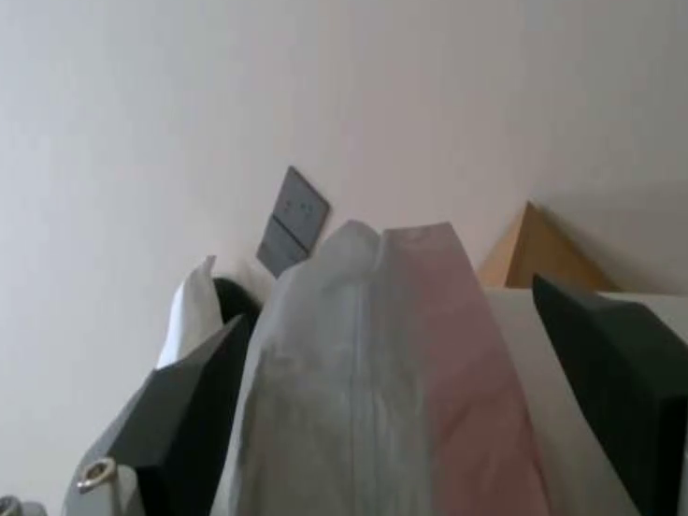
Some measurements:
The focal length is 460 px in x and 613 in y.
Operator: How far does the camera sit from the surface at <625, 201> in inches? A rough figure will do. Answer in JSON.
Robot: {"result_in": 22}
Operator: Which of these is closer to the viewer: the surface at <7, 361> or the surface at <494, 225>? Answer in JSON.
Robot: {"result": "surface at <494, 225>"}
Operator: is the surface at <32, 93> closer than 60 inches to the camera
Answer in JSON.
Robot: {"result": true}
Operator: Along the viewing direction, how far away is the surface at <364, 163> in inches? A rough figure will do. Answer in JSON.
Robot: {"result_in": 29}
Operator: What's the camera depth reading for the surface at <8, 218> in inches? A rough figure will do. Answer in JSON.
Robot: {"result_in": 50}
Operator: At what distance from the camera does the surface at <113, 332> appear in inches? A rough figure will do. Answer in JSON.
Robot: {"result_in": 49}
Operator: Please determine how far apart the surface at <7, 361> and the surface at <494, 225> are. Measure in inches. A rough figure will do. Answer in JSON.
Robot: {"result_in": 62}
